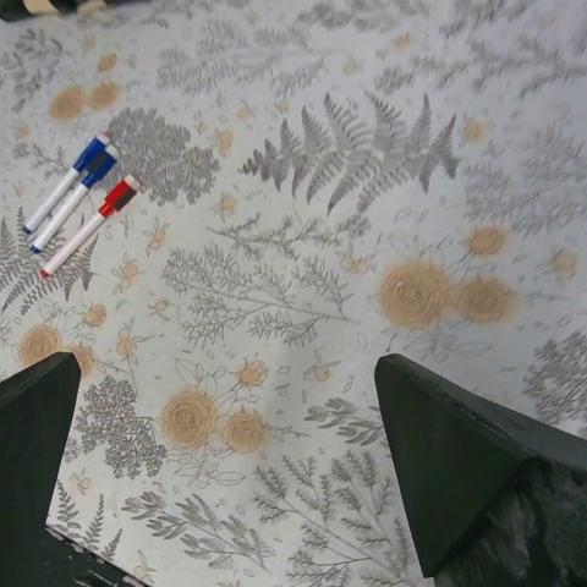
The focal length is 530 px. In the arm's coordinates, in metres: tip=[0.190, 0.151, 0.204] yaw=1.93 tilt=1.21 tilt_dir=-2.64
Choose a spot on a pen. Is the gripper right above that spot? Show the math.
Pen: pixel (125, 190)
Going straight down, the gripper lands at: (344, 422)
Gap right in the image: about -0.162 m
Gap up in the image: about 0.190 m
Image right, in the arm's axes = (cos(yaw), sin(yaw)) = (cos(1.93), sin(1.93)) = (-0.352, 0.936)
Image up, in the arm's axes = (-sin(yaw), cos(yaw)) = (-0.936, -0.352)
Move = gap right * image right + gap up * image up = -0.162 * (-0.352, 0.936) + 0.190 * (-0.936, -0.352) = (-0.121, -0.219) m
New position = tip + move = (0.190, 0.151) + (-0.121, -0.219) = (0.069, -0.068) m
Length of the move = sqrt((-0.121)^2 + (-0.219)^2) = 0.250 m
Lined up (within 0.02 m)? 0.250 >= 0.02, so no
